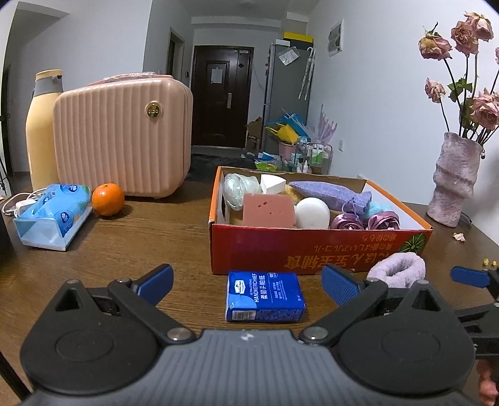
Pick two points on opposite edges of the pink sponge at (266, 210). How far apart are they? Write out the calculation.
Physical span ≈ 6.9 cm
Edges: (243, 210), (294, 211)
Apparent span = √((294 − 243)² + (211 − 210)²) = 51 px
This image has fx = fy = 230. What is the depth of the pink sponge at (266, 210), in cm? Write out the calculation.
Depth = focal length × physical span / apparent span = 230 × 6.9 / 51 = 31.1 cm
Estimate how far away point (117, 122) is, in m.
0.357
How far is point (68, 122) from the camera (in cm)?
34.1
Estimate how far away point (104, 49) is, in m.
1.875
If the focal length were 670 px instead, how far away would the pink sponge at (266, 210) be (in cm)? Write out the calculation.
Depth = focal length × physical span / apparent span = 670 × 6.9 / 51 = 90.6 cm
